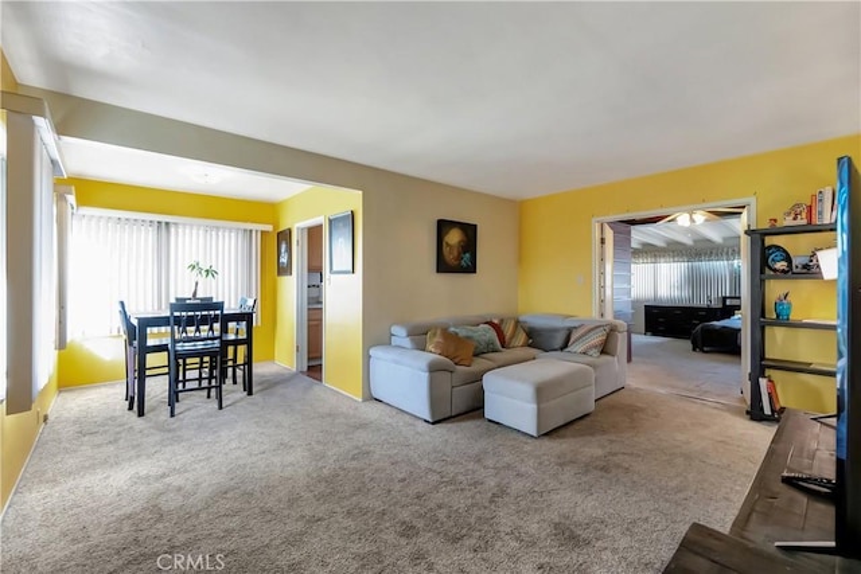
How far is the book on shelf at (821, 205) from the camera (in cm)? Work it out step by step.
Edge pixels: (822, 187), (822, 223)
Actual size ≈ 28.9 cm
Apparent size = 223 - 187 = 36 px
Focal length ≈ 390 px
Depth = focal length · actual size / apparent size = 390 · 28.9 / 36 = 313.1 cm
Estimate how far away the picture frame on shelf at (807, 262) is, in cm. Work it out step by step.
Edge pixels: (792, 265), (818, 265)
Actual size ≈ 21.8 cm
Apparent size = 818 - 792 = 26 px
Depth = focal length · actual size / apparent size = 390 · 21.8 / 26 = 327.0 cm
